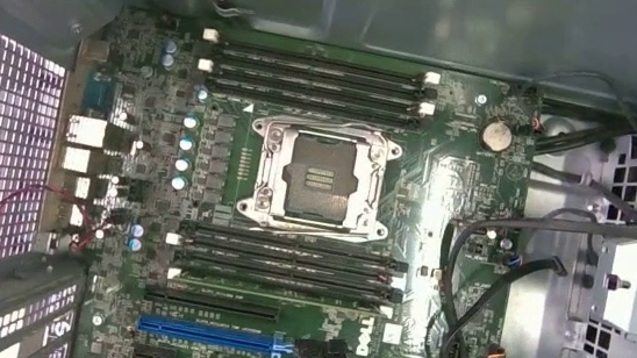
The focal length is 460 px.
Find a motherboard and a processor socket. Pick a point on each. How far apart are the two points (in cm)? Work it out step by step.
Motherboard: pixel (279, 180), depth ≈ 30.5 cm
Processor socket: pixel (320, 174), depth ≈ 30.9 cm
Gap in the image plane ≈ 2.7 cm
Depth gap = 30.9 - 30.5 = 0.4 cm
Straight-line distance = sqrt(gap in the image plane^2 + depth gap^2) = sqrt(2.7^2 + 0.4^2) = 2.7 cm
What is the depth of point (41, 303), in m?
0.253
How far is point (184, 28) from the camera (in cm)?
31.2
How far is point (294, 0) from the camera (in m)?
0.255
